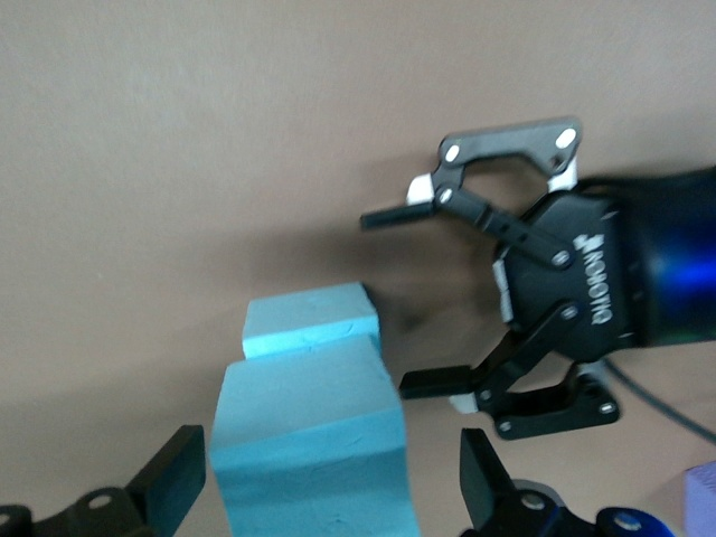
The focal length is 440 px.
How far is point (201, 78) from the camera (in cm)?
21.6
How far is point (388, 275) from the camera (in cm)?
25.8
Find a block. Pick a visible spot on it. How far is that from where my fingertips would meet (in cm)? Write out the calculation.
Where the fingertips would meet: at (334, 437), depth ≈ 16.4 cm
Block: at (294, 321), depth ≈ 20.7 cm
Forward = object depth − fingertip depth = 20.7 − 16.4 = 4.3 cm
Right of the fingertips ≈ -2.1 cm
Down from the fingertips ≈ -3.9 cm
Total distance = √(forward² + right² + down²) = √(4.3² + (-2.1)² + (-3.9)²) = 6.2 cm
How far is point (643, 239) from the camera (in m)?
0.156
